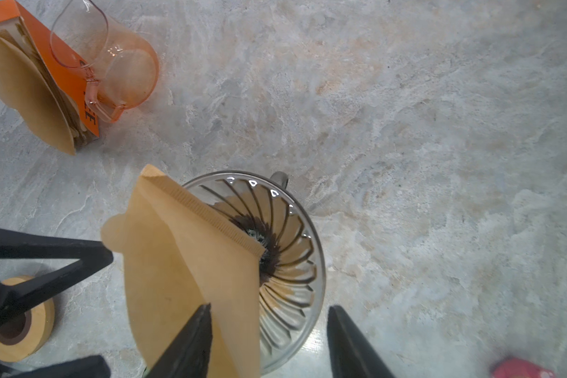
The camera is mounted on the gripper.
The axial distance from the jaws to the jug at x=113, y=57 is 34.3 centimeters.
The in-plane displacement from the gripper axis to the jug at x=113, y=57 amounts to 23.3 centimeters to the left and 8.7 centimeters up.
